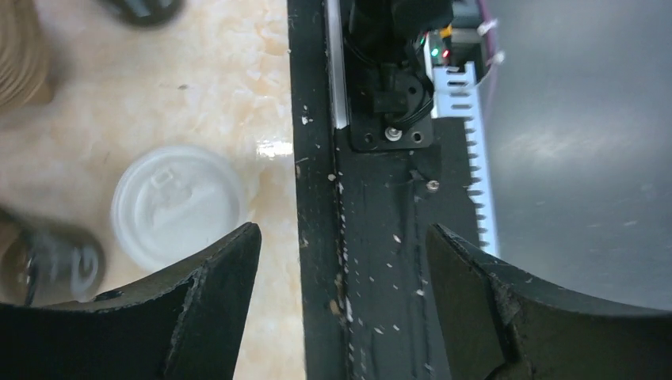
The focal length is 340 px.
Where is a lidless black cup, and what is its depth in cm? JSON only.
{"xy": [139, 17], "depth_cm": 25.6}
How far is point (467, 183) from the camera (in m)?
0.285
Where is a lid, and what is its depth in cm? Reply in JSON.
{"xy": [178, 202], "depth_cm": 25.9}
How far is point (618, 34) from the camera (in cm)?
33.0
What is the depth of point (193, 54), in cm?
27.8
